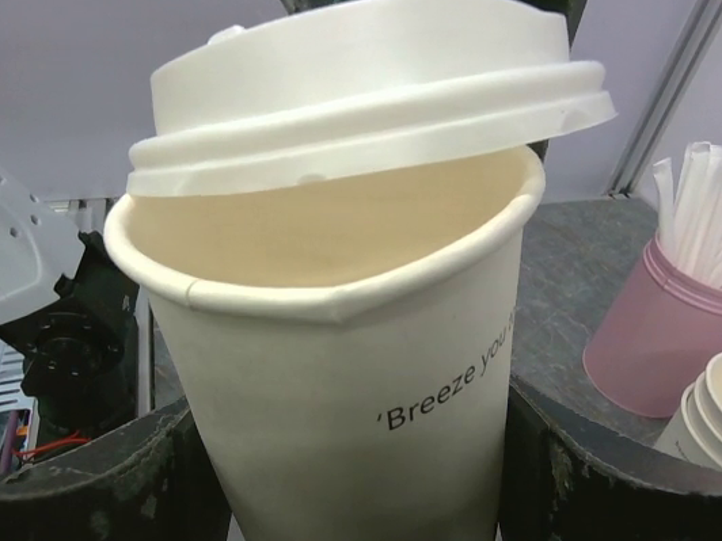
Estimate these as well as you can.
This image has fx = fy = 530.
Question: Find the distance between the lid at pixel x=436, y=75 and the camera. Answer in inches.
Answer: 2.7

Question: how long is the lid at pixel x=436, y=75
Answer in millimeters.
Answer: 65

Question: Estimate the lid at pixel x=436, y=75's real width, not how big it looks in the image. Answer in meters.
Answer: 0.021

